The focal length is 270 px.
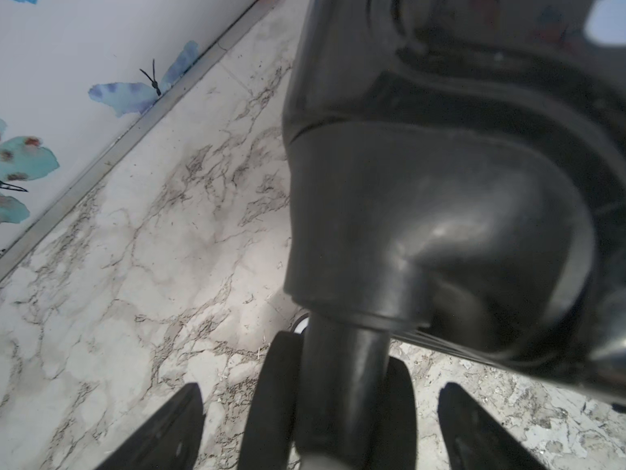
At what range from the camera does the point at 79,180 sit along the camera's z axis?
334mm

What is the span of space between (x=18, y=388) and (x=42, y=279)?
0.112m

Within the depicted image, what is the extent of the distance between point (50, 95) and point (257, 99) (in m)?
0.206

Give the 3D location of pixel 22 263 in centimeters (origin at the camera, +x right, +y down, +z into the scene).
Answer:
(-34.2, 3.1, 32.2)

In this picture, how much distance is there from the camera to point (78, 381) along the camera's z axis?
296 millimetres

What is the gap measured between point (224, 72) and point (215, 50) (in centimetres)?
3.4

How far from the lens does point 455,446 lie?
0.259ft

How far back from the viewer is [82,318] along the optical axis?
12.07 inches

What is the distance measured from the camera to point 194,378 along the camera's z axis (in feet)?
0.946

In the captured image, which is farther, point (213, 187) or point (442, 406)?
point (213, 187)

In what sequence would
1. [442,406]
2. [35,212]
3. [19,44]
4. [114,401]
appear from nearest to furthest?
[442,406] < [19,44] < [114,401] < [35,212]

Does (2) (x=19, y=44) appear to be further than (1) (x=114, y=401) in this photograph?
No

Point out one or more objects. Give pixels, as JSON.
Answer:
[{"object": "black caster wheel", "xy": [274, 396]}]

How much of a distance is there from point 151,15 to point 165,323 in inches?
12.13

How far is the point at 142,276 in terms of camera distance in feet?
1.013

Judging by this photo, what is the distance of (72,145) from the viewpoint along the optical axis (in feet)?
1.048

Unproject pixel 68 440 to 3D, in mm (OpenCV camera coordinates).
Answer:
(-261, 204, 288)

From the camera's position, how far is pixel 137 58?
0.308 meters
